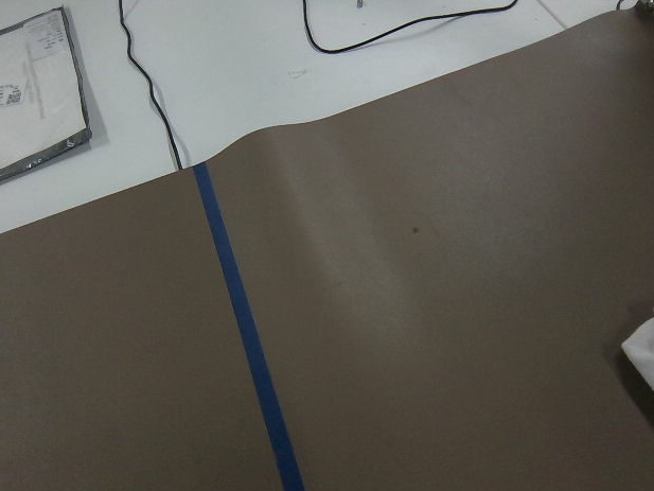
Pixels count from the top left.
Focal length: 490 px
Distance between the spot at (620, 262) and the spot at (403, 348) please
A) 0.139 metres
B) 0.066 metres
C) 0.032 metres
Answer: A
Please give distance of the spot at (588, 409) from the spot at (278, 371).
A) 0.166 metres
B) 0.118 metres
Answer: A
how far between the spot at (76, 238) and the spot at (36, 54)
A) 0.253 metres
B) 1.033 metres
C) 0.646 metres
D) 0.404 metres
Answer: D
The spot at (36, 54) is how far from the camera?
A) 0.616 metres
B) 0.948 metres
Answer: A
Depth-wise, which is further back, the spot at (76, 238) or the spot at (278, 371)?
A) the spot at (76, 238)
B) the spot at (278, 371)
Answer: A
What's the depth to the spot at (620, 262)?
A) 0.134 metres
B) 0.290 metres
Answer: B
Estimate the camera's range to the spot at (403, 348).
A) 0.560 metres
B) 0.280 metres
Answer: B
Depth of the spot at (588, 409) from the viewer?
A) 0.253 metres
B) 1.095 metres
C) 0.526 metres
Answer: A
